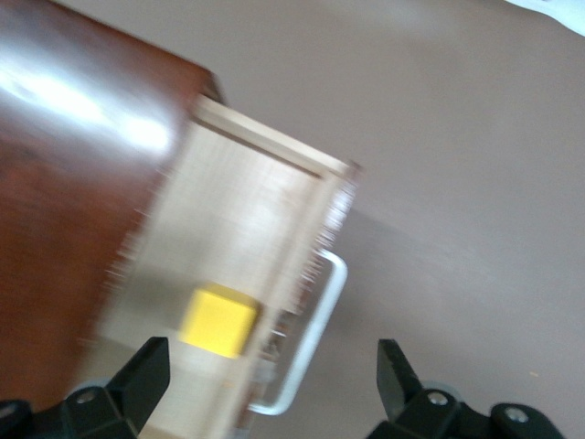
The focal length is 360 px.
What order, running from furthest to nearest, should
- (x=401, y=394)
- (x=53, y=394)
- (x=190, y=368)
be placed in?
(x=190, y=368) > (x=53, y=394) > (x=401, y=394)

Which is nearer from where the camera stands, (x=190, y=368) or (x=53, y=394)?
(x=53, y=394)

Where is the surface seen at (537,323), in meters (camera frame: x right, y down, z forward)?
(0.345, 0.142, 0.500)

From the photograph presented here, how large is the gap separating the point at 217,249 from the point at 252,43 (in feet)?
0.993

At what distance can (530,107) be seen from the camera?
51.0 centimetres

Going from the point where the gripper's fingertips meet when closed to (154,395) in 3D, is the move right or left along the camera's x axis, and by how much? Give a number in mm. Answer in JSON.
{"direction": "left", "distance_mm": 44}

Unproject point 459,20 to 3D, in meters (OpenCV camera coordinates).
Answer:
(0.236, -0.292, 0.506)

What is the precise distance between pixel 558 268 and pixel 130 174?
56.7cm

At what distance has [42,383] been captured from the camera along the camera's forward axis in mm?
255

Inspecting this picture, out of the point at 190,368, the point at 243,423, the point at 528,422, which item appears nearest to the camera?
the point at 528,422

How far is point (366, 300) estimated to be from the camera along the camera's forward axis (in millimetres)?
486

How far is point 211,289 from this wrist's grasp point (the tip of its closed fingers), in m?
0.175

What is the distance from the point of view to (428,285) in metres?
0.492

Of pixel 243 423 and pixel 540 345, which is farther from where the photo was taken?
pixel 540 345

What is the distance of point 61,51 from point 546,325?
644 mm

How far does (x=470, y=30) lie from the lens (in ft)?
1.663

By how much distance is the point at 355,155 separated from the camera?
19.38 inches

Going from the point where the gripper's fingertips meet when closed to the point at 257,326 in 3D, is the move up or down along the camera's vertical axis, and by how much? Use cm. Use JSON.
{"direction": "down", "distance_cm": 3.3}

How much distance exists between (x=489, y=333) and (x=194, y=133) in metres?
0.469

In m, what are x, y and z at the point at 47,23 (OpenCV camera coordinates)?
(-0.185, -0.150, 0.263)

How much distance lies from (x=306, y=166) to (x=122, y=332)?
0.806 ft

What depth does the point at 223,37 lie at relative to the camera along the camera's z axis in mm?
483

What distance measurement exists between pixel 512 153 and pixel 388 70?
0.215 m

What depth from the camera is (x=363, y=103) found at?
19.48 inches

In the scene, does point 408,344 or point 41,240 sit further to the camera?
point 408,344

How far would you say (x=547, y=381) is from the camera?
0.497 m

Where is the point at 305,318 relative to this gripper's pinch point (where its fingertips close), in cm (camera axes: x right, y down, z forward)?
(2.4, 6.7, 31.5)
